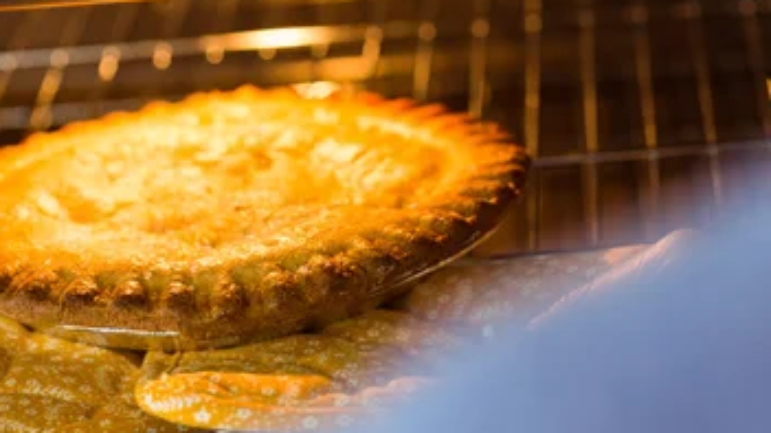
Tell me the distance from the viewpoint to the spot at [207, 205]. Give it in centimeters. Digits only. 122
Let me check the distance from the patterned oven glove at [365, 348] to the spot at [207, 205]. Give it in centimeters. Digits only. 14
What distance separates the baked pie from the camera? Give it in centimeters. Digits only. 121
